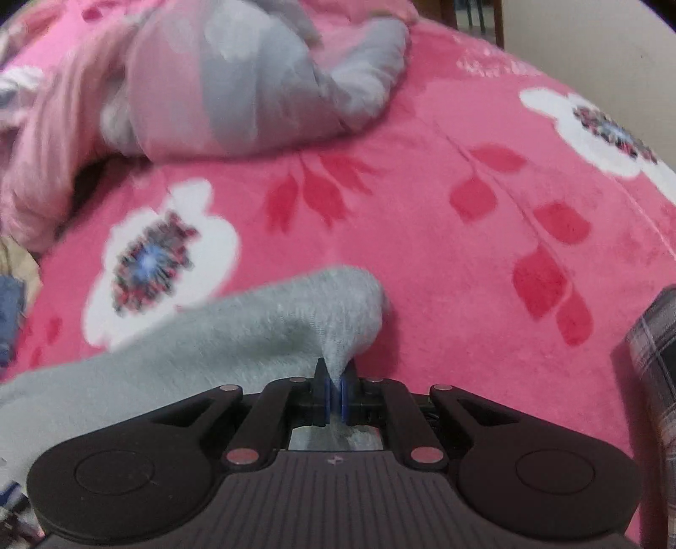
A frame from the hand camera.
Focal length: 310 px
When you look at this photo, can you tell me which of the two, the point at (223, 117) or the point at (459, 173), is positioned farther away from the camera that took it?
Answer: point at (223, 117)
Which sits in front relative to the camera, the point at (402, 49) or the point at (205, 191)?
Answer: point at (205, 191)
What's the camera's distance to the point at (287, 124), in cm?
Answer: 29.6
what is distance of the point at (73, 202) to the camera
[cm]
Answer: 45.7
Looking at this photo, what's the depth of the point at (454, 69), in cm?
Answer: 37.0
